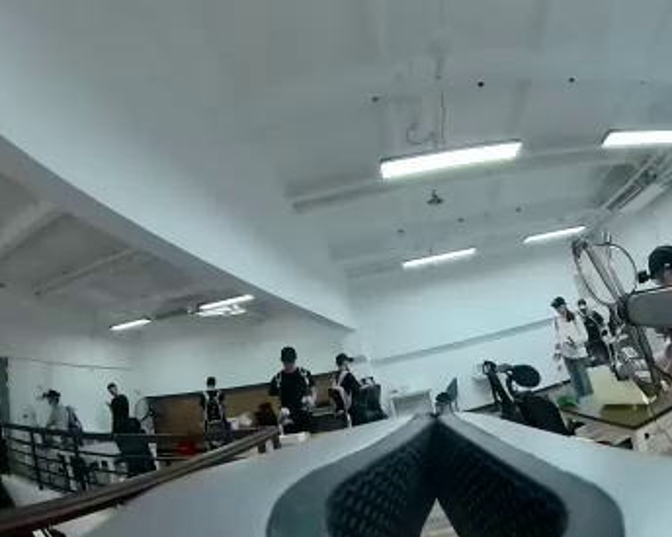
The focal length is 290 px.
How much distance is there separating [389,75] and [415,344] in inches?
185.82

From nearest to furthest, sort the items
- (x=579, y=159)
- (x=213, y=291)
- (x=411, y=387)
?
1. (x=579, y=159)
2. (x=411, y=387)
3. (x=213, y=291)

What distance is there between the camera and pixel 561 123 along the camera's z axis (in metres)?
2.811

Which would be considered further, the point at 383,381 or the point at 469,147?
the point at 383,381

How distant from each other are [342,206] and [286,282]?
5.002 ft

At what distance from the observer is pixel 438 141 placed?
126.91 inches

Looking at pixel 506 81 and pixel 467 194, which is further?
pixel 467 194

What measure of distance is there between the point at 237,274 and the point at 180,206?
0.693 meters

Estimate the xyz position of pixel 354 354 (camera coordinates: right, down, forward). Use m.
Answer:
(0.324, 1.704, 5.799)

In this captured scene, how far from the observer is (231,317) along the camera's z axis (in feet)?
21.753

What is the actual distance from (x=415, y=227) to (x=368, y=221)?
896 millimetres

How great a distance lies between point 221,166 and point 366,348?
14.524 feet

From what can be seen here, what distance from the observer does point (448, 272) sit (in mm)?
5843

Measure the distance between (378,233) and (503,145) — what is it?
9.929 ft

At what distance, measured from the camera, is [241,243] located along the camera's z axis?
2.528 m

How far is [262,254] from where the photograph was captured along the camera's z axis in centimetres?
288.5

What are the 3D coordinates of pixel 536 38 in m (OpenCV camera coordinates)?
(1.670, -2.202, 1.904)

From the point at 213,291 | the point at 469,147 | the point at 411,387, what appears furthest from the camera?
the point at 213,291

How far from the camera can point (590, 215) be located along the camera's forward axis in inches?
171.02

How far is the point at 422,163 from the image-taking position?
7.543 feet

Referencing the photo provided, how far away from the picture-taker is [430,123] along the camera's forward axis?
2.974 metres

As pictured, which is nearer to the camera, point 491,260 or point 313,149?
point 313,149

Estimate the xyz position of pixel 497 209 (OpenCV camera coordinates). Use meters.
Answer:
(2.765, -1.071, 4.600)
